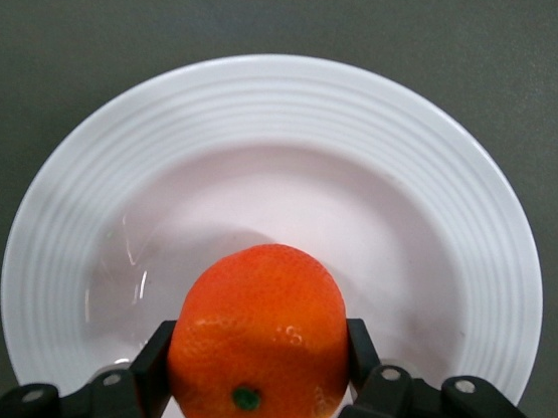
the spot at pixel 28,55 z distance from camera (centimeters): 16.9
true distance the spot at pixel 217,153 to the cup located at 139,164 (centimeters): not in the image
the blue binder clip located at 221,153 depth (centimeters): not found
